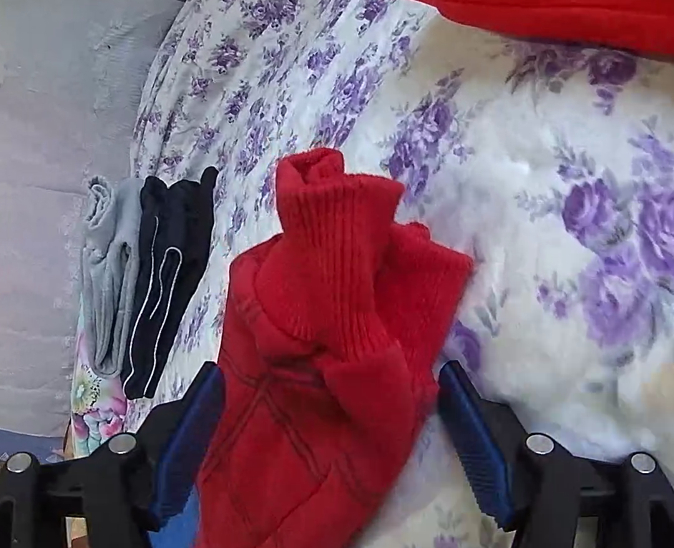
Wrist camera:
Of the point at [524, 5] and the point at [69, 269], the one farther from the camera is the point at [69, 269].
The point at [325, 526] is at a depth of 10.9 centimetres.
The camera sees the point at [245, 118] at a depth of 45.2 centimetres.
